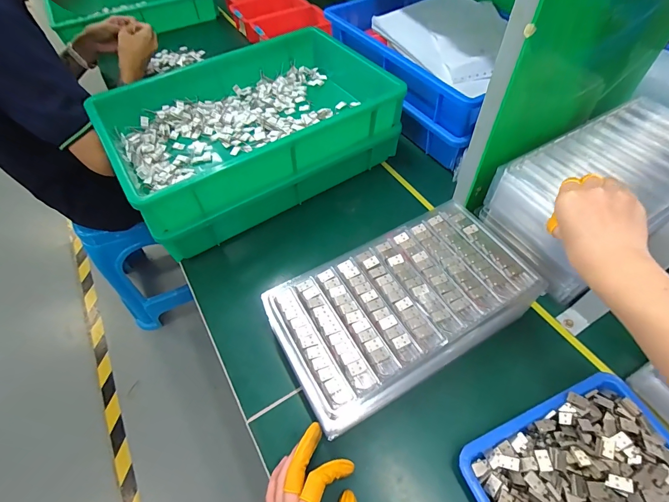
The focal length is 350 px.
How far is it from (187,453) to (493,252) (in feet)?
3.697

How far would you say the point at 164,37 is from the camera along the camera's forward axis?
0.889m

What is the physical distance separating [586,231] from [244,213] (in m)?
0.432

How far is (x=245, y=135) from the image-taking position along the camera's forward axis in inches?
23.76

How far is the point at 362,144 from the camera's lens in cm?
57.7

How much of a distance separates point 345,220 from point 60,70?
2.303 ft

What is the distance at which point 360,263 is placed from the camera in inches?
17.07

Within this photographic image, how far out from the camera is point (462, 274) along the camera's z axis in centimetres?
41.7

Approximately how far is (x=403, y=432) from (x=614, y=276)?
0.265 metres

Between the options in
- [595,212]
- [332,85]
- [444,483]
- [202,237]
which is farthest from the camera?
[332,85]

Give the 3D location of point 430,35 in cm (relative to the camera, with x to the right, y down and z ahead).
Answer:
(18.4, -41.1, 66.5)

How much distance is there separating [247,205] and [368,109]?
23.6 centimetres

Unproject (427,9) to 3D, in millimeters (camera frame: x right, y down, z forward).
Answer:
(189, -485, 702)

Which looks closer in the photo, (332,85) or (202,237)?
(202,237)

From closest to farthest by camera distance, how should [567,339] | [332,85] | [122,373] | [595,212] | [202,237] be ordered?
[595,212], [567,339], [202,237], [332,85], [122,373]

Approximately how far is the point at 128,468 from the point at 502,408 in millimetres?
1149

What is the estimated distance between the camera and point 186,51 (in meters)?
0.944

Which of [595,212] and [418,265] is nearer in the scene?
[595,212]

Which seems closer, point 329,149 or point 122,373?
point 329,149

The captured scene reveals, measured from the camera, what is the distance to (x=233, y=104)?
0.647 meters

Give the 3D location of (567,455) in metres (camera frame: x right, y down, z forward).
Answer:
(0.234, 0.205, 0.340)

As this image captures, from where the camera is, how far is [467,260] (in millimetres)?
427

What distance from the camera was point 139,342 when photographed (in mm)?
1272
